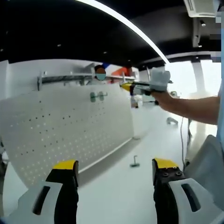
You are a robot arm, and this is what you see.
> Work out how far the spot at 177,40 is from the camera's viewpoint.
246.6 centimeters
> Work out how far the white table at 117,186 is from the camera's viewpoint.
28.0 centimeters
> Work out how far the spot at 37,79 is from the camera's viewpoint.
196.9 centimeters
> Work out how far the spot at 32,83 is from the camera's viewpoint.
193.4 centimeters
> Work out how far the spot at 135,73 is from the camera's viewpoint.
480.9 centimeters
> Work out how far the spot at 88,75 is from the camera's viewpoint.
276.0 centimeters
